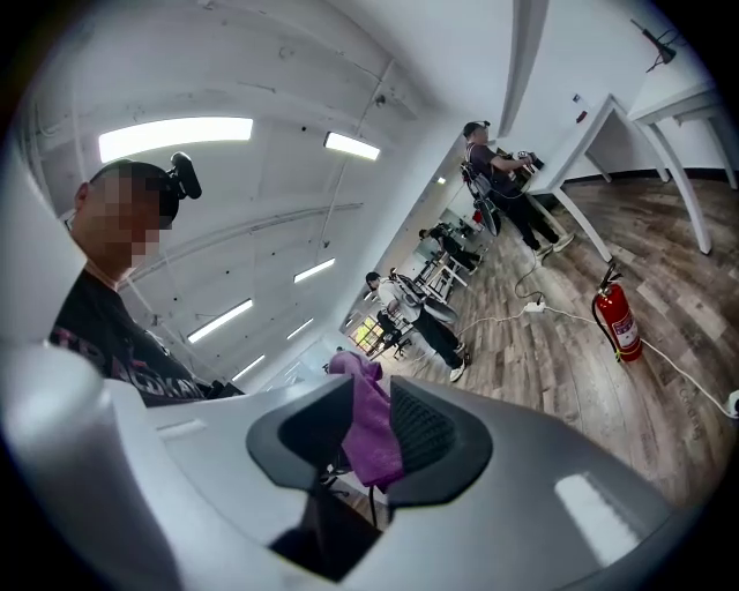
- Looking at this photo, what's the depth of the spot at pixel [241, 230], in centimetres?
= 212.9
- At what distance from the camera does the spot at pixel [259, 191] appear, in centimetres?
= 200.3
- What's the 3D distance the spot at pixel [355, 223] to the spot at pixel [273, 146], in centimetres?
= 301.9
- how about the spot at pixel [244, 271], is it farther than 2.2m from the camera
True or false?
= true
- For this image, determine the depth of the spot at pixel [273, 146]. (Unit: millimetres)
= 1649
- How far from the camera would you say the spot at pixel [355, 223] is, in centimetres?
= 457.0
